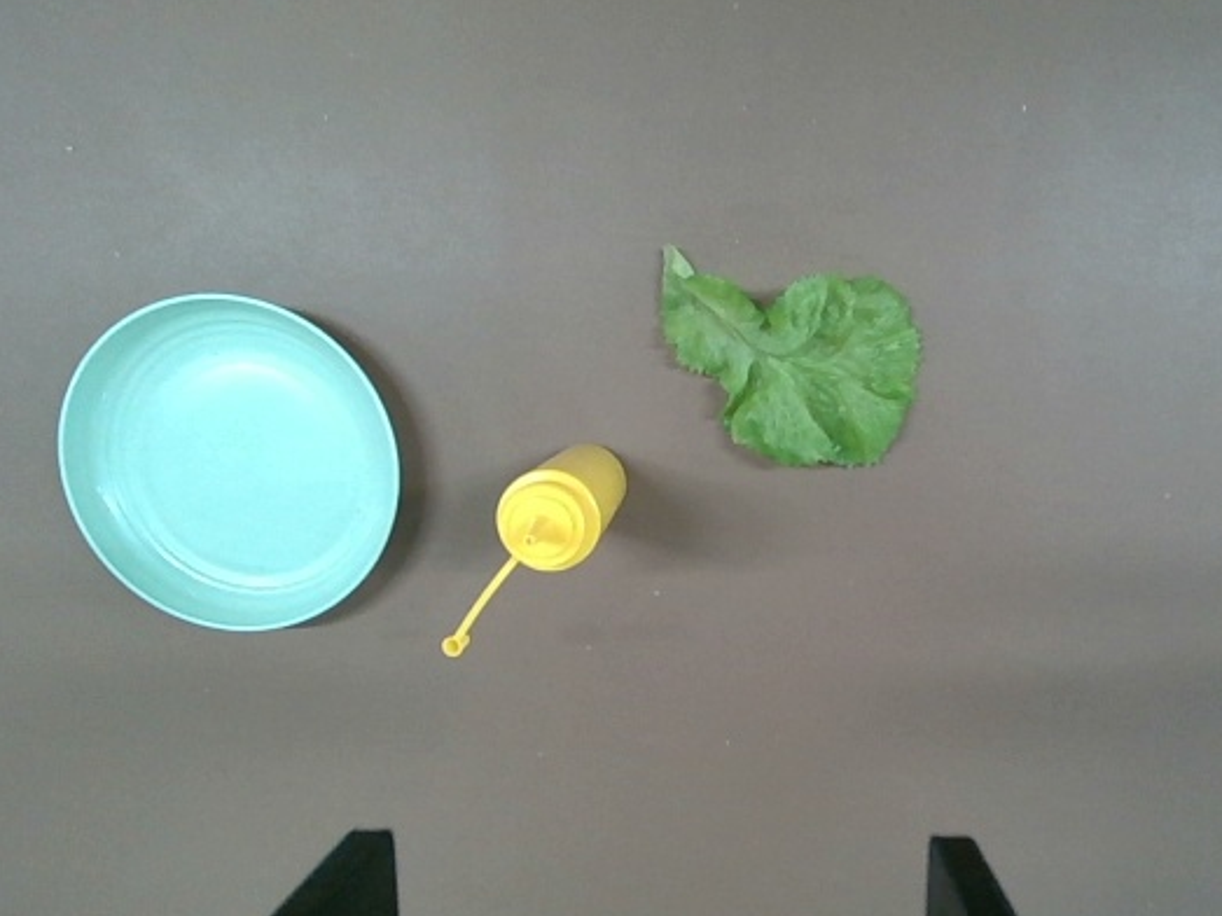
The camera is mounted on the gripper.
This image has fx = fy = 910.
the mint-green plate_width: 19.8 cm
